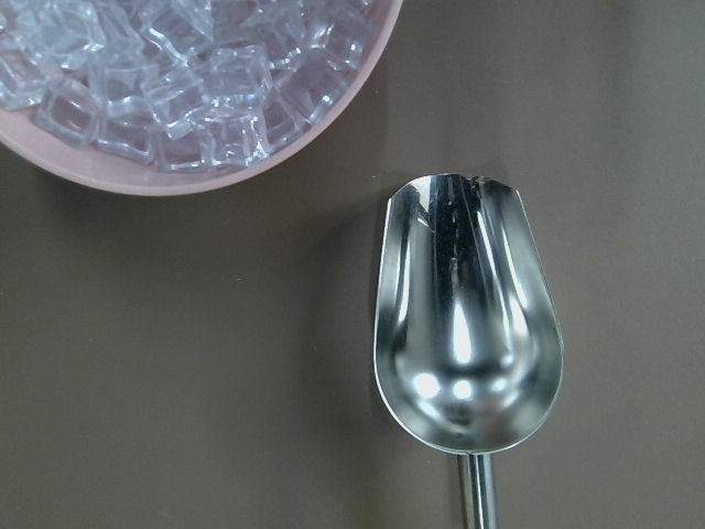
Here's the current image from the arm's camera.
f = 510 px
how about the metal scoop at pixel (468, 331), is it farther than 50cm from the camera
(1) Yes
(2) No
2
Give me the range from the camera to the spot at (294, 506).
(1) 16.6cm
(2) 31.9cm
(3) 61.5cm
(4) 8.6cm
2
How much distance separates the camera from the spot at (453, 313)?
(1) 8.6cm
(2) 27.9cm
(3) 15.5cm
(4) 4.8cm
2
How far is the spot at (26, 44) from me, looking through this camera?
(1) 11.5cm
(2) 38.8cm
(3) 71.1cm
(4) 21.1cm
4
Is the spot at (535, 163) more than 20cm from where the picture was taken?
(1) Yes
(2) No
1
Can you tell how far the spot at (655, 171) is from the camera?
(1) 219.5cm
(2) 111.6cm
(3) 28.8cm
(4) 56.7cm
3
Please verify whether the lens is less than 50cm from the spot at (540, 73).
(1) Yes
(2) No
1
